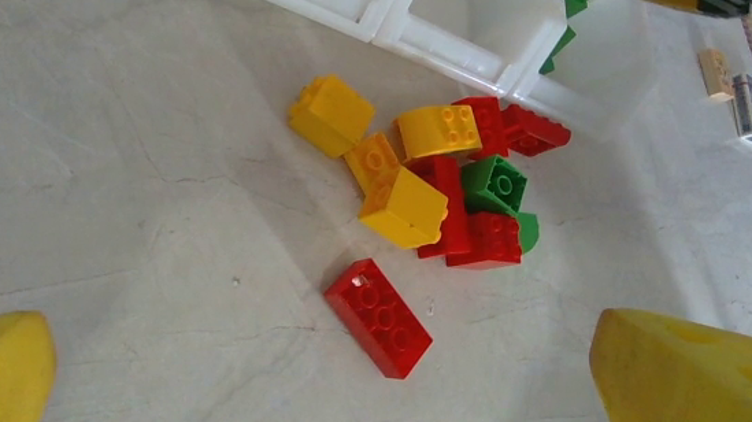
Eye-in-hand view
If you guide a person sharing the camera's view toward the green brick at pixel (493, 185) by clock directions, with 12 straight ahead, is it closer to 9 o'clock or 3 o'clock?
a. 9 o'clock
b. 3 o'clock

b

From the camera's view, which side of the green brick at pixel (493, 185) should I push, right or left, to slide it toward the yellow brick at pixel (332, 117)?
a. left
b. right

b

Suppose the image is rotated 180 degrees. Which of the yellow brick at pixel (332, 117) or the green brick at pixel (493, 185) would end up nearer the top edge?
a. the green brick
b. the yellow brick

a

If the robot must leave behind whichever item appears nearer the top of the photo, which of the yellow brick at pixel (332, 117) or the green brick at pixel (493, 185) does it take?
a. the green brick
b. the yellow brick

a

